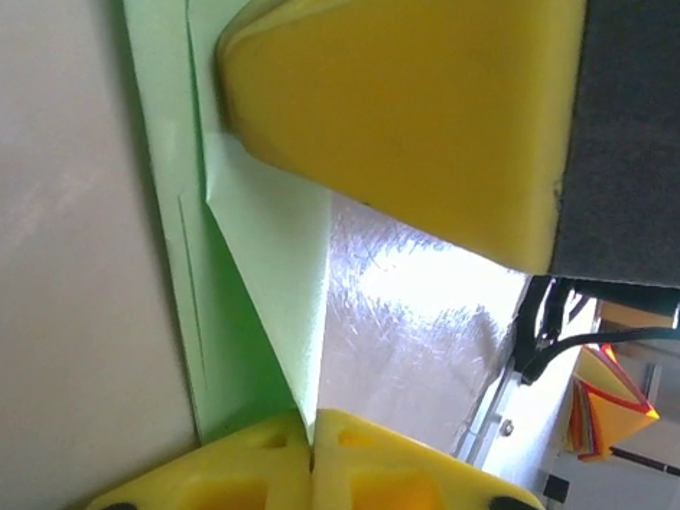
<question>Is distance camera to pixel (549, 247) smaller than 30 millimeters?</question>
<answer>no</answer>
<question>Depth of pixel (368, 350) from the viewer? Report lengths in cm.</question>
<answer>13.9 centimeters</answer>
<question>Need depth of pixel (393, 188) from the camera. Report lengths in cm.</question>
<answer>6.3 centimeters</answer>
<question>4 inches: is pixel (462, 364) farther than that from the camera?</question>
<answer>yes</answer>
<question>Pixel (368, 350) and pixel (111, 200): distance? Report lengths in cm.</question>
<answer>8.8 centimeters</answer>
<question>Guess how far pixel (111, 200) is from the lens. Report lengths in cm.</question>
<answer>6.2 centimeters</answer>
